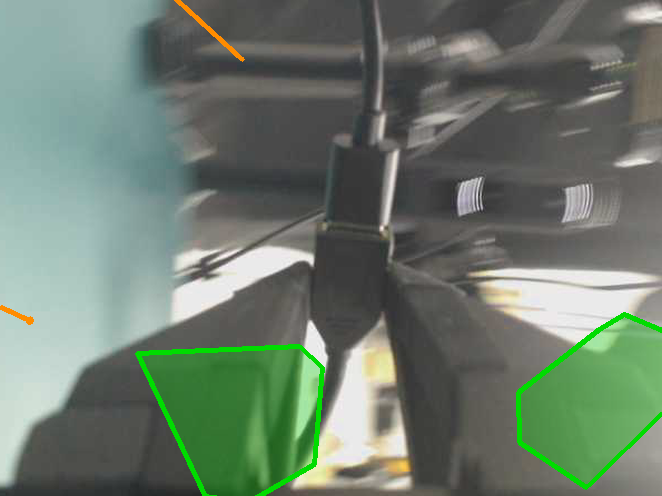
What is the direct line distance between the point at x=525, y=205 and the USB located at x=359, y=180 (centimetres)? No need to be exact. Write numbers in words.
Twenty-six centimetres.
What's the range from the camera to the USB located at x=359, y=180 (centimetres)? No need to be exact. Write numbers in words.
Fifteen centimetres.
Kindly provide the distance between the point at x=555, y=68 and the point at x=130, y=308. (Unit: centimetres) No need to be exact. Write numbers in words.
Twenty-nine centimetres.
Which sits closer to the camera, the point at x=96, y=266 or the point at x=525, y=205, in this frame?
The point at x=96, y=266.
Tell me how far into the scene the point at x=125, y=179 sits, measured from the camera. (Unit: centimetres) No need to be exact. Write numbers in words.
Thirty-six centimetres.
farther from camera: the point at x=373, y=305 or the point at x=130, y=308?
The point at x=130, y=308.
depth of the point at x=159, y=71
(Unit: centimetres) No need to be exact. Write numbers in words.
Thirty-nine centimetres.
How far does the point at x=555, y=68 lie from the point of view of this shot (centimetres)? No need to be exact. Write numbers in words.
Forty-three centimetres.
